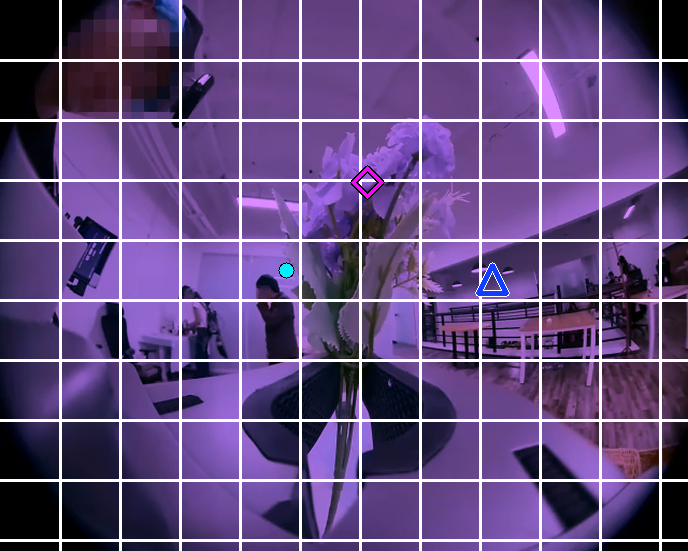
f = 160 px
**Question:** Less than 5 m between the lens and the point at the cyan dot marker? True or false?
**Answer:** true

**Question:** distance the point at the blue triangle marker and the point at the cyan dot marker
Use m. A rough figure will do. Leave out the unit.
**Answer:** 5.0

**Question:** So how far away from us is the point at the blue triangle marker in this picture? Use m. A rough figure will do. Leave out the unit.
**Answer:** 3.4

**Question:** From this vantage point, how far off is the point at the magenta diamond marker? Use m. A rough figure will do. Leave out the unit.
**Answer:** 0.1

